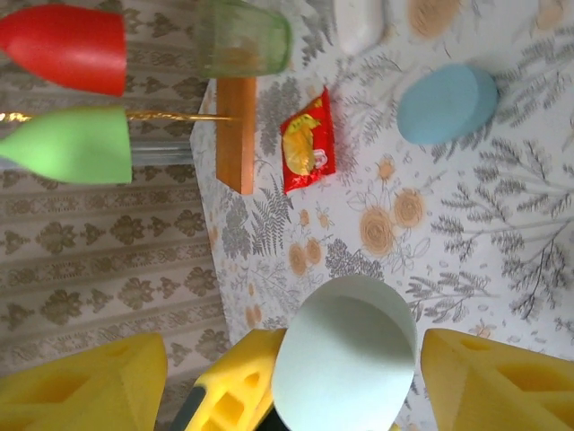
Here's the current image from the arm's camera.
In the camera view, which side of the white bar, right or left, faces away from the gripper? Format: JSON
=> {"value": "right"}
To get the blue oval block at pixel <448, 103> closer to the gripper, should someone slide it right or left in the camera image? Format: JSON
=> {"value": "left"}
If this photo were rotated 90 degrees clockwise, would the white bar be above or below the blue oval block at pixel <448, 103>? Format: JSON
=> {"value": "above"}
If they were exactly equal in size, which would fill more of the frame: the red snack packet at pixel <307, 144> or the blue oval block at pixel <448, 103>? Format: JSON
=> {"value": "the blue oval block"}
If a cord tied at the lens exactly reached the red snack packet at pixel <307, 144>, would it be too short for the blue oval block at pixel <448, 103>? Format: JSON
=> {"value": "no"}
